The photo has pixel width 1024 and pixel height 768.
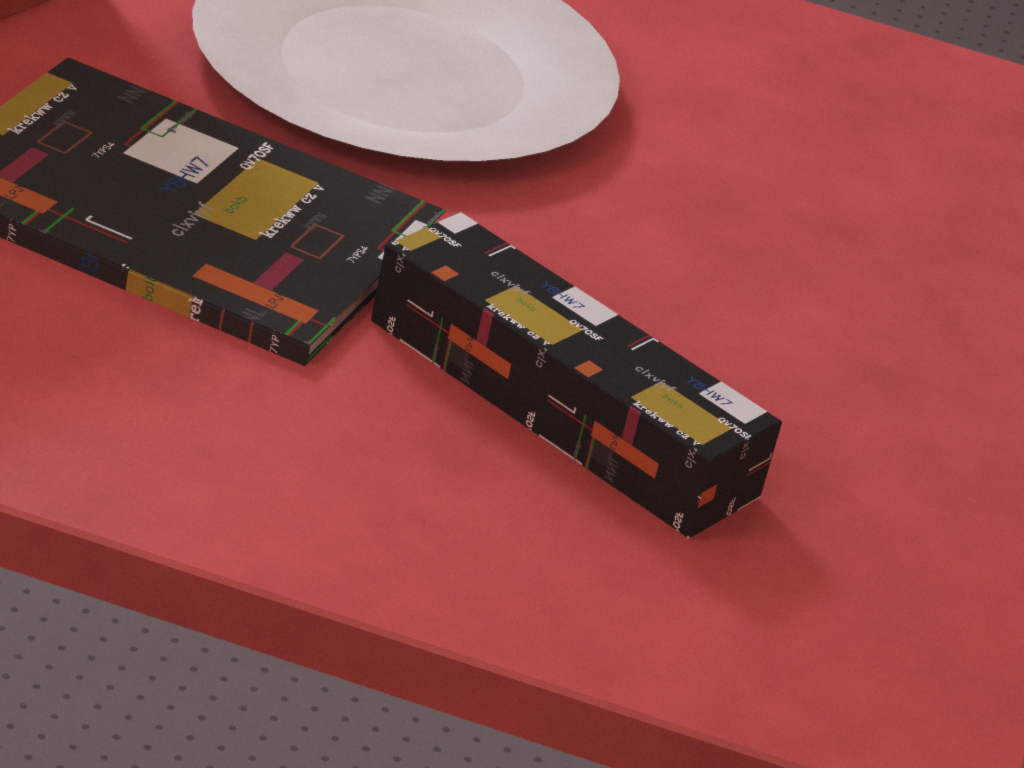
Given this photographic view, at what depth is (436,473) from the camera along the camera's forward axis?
1.245 metres

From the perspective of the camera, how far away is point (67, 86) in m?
1.414

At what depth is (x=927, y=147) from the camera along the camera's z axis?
1.539 m

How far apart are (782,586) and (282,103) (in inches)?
14.20

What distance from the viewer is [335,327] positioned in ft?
4.308

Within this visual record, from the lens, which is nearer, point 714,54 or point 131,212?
point 131,212

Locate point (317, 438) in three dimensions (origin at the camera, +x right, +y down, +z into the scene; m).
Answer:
(-0.078, 0.022, 1.250)

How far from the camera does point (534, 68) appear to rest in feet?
4.975

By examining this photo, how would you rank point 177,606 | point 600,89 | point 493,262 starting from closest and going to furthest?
point 177,606 → point 493,262 → point 600,89

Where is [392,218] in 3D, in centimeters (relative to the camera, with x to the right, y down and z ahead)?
(-5.3, -7.3, 137.4)

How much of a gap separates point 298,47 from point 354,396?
0.277 m

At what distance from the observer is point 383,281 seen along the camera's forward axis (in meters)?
1.310

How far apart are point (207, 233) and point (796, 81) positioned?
0.370m

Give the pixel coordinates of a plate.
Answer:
(417, 71)

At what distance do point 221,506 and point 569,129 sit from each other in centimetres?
33.4

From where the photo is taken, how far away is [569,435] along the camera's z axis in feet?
4.153

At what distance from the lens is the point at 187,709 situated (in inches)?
92.27
